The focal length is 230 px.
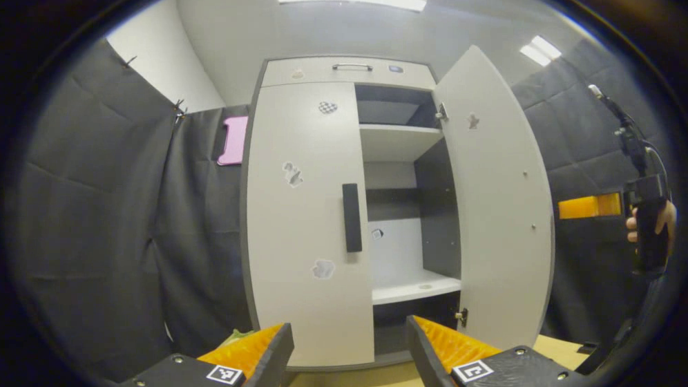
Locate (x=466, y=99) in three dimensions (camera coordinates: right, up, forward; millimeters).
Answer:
(316, 289, 470)

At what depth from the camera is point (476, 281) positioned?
1.445 ft

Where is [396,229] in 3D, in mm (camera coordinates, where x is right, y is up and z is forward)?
(189, -144, 773)

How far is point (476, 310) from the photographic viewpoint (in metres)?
0.41

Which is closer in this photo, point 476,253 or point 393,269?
point 476,253

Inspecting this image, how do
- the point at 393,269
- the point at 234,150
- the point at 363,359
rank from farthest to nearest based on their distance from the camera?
the point at 234,150
the point at 393,269
the point at 363,359

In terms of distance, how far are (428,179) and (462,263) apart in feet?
1.11

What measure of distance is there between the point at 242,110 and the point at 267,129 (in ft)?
2.77

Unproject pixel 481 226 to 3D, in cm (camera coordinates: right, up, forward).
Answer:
(32.7, -8.0, 45.0)

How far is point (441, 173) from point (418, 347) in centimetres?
62.4

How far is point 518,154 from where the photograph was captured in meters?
0.33

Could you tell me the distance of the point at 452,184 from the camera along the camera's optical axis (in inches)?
22.82

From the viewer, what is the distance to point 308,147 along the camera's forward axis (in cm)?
51.2

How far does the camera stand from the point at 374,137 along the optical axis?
605 mm

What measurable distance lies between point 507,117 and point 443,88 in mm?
283

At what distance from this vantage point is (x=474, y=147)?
1.534 feet

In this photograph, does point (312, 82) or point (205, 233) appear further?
point (205, 233)

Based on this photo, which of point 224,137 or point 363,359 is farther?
point 224,137

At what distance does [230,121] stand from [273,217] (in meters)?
0.95

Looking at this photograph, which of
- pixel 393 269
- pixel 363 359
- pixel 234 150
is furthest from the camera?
pixel 234 150

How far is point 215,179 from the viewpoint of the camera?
3.193 ft

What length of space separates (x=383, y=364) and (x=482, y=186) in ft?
1.92

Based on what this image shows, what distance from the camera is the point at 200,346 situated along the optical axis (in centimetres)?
70.3
